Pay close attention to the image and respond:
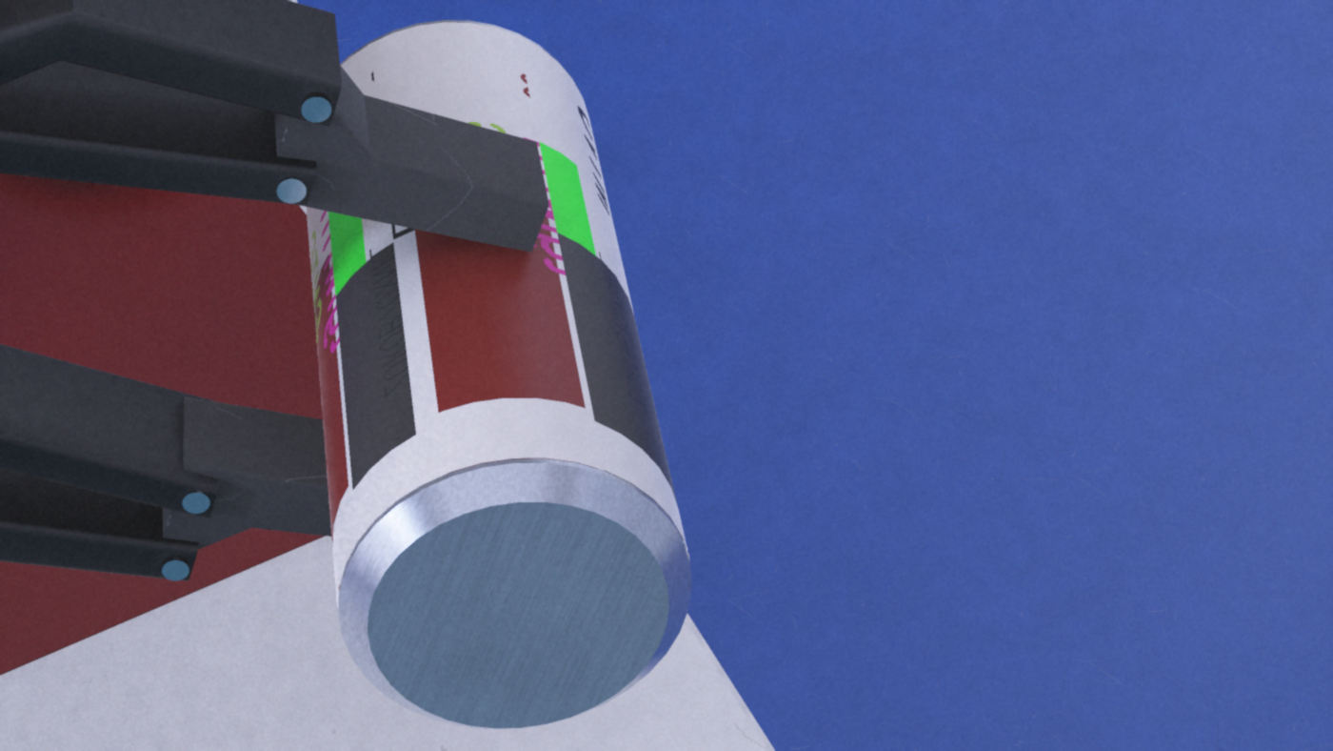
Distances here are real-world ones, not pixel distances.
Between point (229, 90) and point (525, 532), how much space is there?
0.080m

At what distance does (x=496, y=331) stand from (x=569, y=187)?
5.1 cm

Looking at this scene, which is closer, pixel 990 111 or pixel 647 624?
pixel 647 624

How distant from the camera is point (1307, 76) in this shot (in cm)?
181.9

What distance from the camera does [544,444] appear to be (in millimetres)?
413

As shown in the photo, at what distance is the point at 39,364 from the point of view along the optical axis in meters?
0.475

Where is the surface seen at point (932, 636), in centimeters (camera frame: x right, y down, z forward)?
(13.9, 13.6, 148.2)

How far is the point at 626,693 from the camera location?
0.550 m

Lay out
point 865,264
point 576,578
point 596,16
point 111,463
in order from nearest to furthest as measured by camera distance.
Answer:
1. point 576,578
2. point 111,463
3. point 865,264
4. point 596,16

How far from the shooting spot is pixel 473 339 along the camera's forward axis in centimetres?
43.3

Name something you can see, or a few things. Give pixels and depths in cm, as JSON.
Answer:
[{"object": "can", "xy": [492, 420], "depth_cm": 41.7}]

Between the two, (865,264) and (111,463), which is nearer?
(111,463)

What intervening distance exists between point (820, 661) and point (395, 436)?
3.486ft

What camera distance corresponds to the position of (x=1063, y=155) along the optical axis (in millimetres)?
1760

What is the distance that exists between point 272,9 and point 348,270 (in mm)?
48

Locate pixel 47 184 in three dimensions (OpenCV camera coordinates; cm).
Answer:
(-14.3, -4.4, 65.6)

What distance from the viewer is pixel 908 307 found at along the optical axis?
5.450ft

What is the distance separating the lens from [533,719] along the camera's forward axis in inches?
17.13
